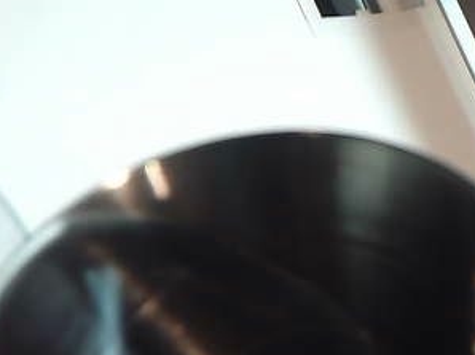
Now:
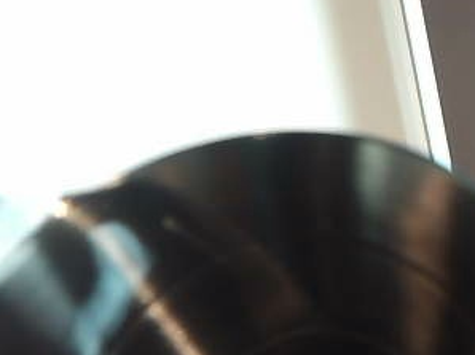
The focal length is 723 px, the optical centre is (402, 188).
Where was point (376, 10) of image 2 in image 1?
[447, 83]
